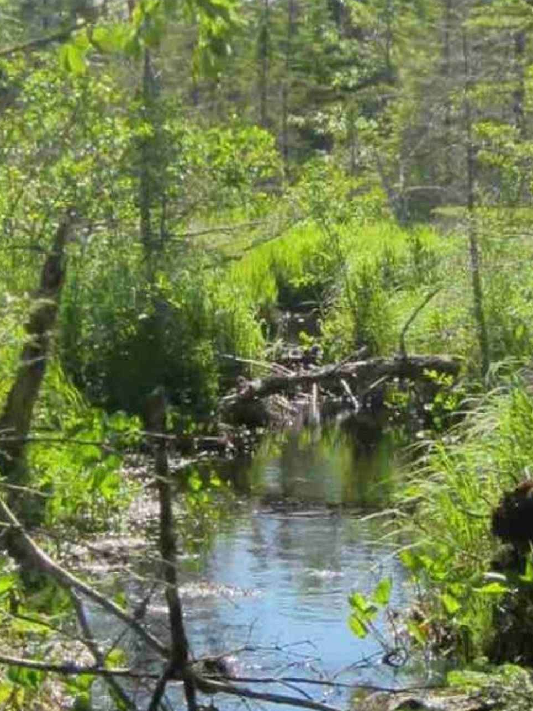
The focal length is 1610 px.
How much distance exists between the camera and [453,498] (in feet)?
27.4

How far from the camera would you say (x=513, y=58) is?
47.8 feet

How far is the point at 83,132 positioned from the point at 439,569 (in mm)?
7479

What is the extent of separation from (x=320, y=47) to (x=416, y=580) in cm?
3480

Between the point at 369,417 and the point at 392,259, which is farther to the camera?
the point at 392,259

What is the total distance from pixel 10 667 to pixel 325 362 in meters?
13.3

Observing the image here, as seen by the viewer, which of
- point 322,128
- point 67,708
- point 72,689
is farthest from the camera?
point 322,128

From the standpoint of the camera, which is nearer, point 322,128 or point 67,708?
point 67,708

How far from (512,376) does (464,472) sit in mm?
1042

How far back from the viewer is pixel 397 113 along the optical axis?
31.3m

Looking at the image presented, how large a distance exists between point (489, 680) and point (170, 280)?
1195 centimetres

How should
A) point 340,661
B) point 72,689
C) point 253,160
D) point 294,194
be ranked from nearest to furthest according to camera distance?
point 72,689 < point 340,661 < point 253,160 < point 294,194

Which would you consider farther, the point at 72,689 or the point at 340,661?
the point at 340,661

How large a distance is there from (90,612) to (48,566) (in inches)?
187

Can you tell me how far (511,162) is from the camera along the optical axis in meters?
14.6

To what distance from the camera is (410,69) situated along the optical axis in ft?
96.0

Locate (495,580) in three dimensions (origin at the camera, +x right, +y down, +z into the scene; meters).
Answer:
(0.99, 0.97, 6.92)

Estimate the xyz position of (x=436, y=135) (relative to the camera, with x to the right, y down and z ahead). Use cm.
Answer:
(238, -309, 2247)

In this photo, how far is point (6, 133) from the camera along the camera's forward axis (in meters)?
5.42

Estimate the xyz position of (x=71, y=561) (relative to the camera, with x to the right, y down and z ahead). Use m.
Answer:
(-0.60, 0.64, 5.00)

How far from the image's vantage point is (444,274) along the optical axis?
17.4 metres

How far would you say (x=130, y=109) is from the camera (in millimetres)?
12581

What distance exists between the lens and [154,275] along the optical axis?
14821mm
